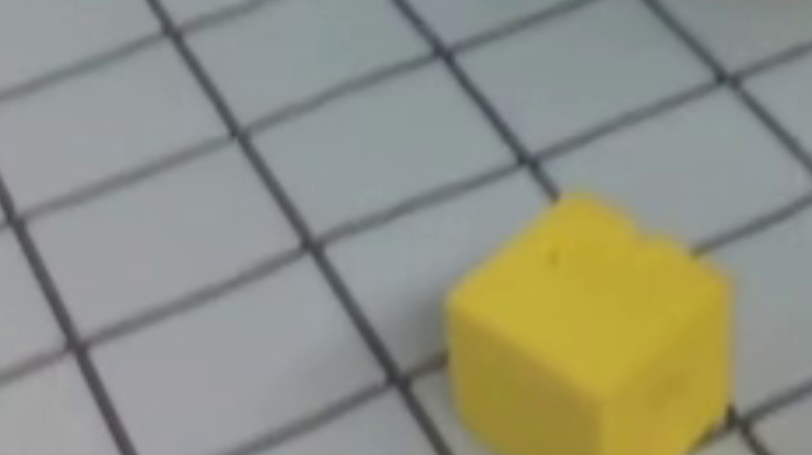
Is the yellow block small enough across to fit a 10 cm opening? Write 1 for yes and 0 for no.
1

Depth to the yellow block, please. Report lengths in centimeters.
34.8 cm

